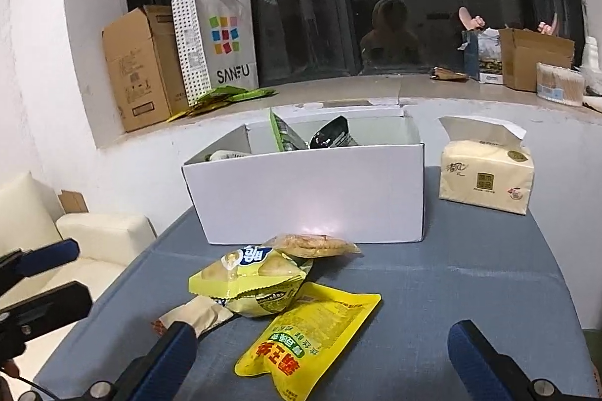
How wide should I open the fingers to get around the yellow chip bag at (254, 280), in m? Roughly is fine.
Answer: 0.08 meters
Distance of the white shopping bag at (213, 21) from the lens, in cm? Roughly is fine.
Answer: 76 centimeters
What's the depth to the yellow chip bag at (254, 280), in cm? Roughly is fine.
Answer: 24 centimeters
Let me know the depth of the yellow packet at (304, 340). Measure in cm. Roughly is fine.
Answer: 23 centimeters
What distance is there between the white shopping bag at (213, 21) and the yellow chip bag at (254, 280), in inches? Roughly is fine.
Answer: 37 inches
